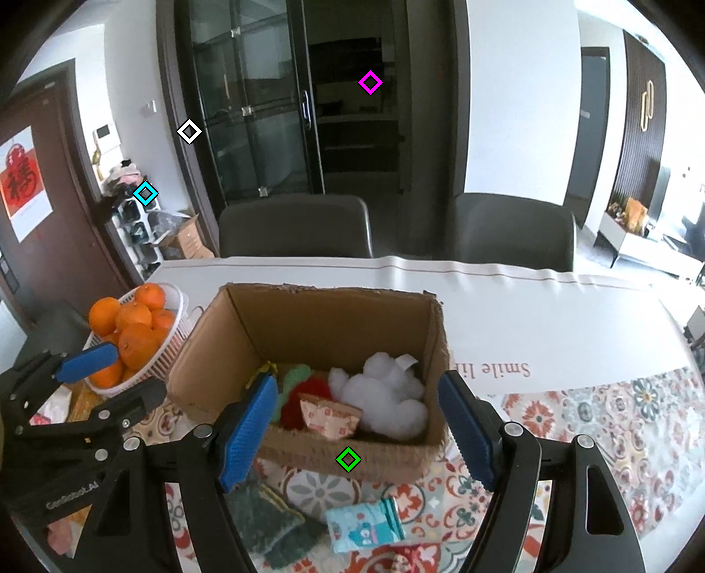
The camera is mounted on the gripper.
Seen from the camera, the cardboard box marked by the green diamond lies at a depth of 0.177m.
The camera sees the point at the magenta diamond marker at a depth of 2.257m.
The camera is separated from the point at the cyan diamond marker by 1.245m.
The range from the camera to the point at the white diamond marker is 1.126m.
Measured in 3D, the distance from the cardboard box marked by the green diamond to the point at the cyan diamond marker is 1.909m.
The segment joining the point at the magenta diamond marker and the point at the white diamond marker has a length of 2.145m.
